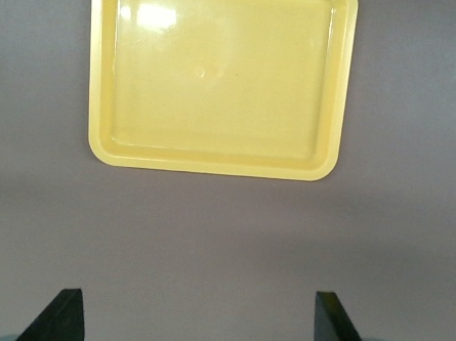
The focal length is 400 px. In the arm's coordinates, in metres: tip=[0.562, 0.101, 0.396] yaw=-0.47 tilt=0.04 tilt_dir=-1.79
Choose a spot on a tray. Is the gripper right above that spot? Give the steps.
Tray: pixel (220, 61)
Where the gripper would land: (215, 156)
Gap right in the image ≈ 0.009 m
Gap up in the image ≈ 0.127 m
Image right, in the arm's axes = (cos(yaw), sin(yaw)) = (cos(-0.47), sin(-0.47)) = (0.892, -0.453)
Image up, in the arm's axes = (-sin(yaw), cos(yaw)) = (0.453, 0.892)
Move = gap right × image right + gap up × image up = 0.009 × (0.892, -0.453) + 0.127 × (0.453, 0.892) = (0.066, 0.109) m
Target = tip + move = (0.562, 0.101) + (0.066, 0.109) = (0.628, 0.210) m
Length of the move = √(0.066² + 0.109²) = 0.127 m
Lined up (within 0.02 m)? 0.127 ≥ 0.02, so no
